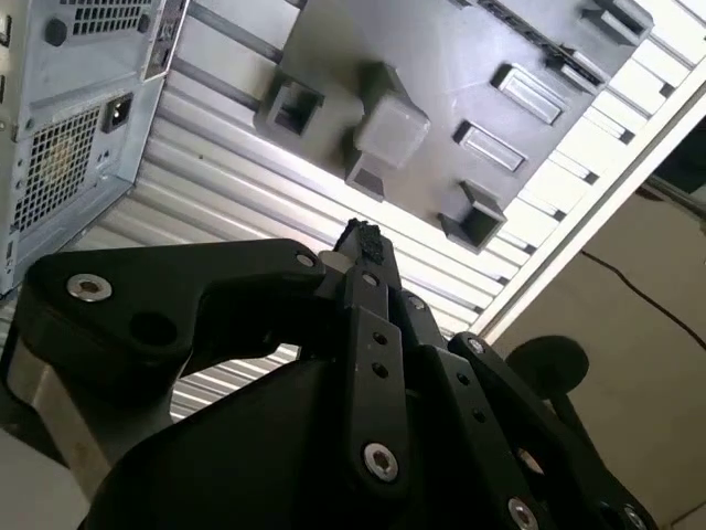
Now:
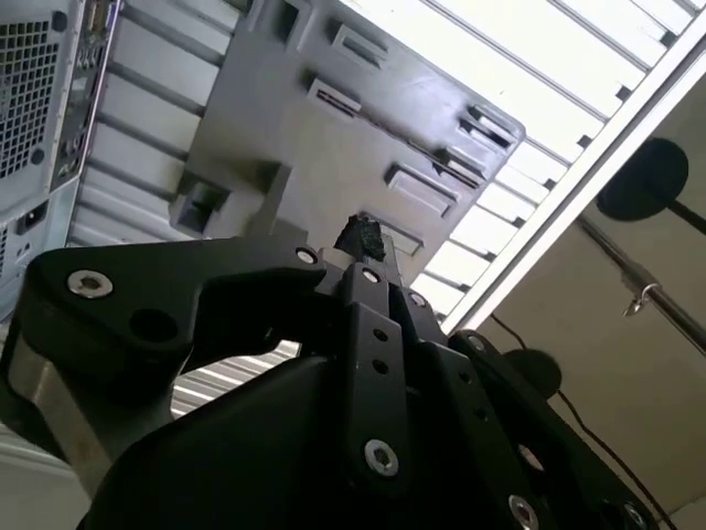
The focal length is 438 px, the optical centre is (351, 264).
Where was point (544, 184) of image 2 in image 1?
[660, 91]
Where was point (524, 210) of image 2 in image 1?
[634, 123]
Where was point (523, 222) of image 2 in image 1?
[632, 136]
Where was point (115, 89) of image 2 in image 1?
out of view
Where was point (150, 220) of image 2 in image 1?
[233, 133]
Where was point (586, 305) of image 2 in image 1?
[617, 289]
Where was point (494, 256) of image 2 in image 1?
[596, 177]
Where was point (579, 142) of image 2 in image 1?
[704, 39]
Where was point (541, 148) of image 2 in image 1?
[663, 47]
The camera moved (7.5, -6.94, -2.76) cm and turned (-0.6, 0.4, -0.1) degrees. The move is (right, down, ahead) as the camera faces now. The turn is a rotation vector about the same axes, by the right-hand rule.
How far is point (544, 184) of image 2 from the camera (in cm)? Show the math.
In image 1: (660, 91)
Lens distortion: small
With the camera's turn undone = (660, 91) rotated by (0.6, -0.4, 0.1) degrees = (657, 87)
Shift in x = 657 − 544 = 113 px
Pixels from centre = 657 − 351 = 306 px
Depth = (focal length × move right − pixels from centre × move ahead) ÷ shift = (438 × 7.5 − 306 × (-2.76)) ÷ 113 = (3285 − (-844.56)) ÷ 113 = 4129.56 ÷ 113 = 36.5 cm
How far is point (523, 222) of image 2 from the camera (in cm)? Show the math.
In image 1: (632, 136)
Lens distortion: small
With the camera's turn undone = (632, 136) rotated by (0.6, -0.4, 0.1) degrees = (629, 132)
Shift in x = 629 − 523 = 106 px
Pixels from centre = 629 − 351 = 278 px
Depth = (focal length × move right − pixels from centre × move ahead) ÷ shift = (438 × 7.5 − 278 × (-2.76)) ÷ 106 = (3285 − (-767.28)) ÷ 106 = 4052.28 ÷ 106 = 38.2 cm
